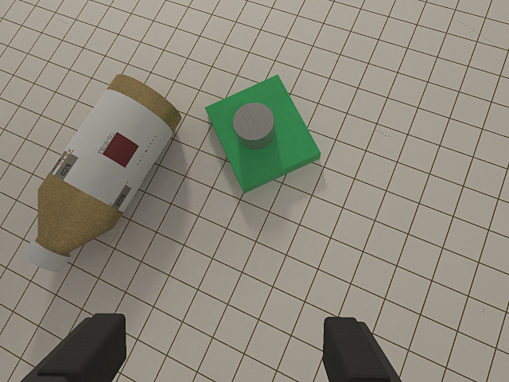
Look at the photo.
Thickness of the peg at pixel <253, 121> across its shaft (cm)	3 cm
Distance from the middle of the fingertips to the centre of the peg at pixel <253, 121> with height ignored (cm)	15 cm
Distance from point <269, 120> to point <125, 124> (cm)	11 cm
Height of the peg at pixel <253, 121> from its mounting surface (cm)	2 cm
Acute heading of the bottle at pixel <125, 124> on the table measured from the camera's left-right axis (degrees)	61 deg
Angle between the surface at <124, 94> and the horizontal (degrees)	2 deg
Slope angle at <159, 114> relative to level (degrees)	58 deg
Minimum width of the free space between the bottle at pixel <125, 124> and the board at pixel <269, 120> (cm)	2 cm
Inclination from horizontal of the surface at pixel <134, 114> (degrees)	29 deg
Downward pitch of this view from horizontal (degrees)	73 deg
